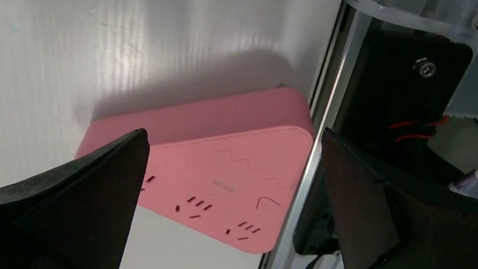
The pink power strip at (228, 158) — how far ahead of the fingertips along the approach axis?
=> 0.008 metres
